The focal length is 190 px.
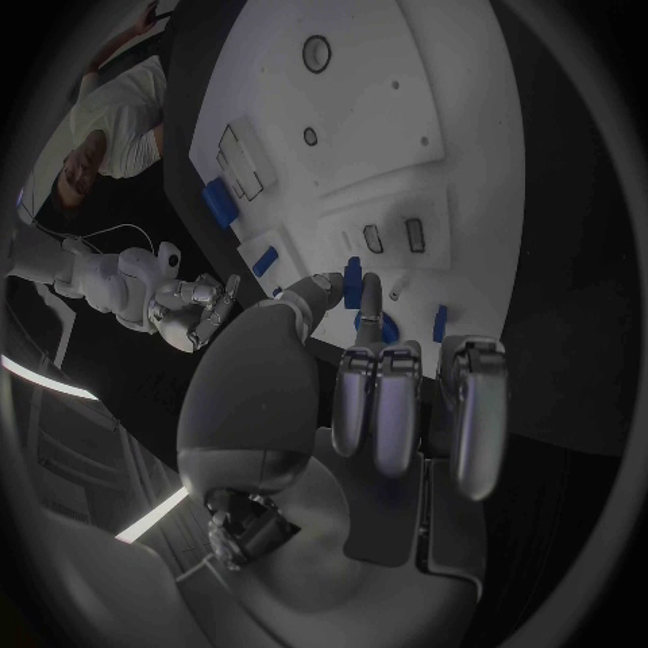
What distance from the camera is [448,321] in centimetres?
16.0

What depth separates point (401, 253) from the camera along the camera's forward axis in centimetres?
13.8

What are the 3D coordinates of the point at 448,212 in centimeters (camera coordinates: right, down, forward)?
(8.4, -6.3, 10.0)

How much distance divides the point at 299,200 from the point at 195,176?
0.856 ft

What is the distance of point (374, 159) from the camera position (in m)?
0.101

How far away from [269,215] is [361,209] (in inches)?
5.29

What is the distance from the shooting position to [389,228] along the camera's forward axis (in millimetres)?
130

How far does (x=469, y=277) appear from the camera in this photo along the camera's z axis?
0.390ft

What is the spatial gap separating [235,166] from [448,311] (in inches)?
10.15

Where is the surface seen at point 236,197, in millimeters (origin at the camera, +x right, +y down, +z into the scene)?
(-130, -147, 217)

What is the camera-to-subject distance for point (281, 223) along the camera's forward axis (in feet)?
0.687

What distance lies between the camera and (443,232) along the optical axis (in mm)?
105

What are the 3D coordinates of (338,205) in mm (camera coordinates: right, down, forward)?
(10, -87, 151)

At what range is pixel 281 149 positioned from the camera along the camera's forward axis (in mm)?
137

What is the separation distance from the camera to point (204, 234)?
0.396 meters

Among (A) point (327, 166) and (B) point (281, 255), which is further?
(B) point (281, 255)

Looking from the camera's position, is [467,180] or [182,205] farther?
[182,205]

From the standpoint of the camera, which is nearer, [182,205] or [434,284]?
[434,284]

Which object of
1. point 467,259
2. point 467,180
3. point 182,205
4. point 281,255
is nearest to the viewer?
point 467,180

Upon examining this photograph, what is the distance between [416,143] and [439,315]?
11.8cm

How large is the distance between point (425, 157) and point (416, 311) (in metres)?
0.124

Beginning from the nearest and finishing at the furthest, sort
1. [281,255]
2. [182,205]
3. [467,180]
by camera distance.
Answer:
[467,180]
[281,255]
[182,205]

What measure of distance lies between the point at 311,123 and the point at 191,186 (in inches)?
13.65
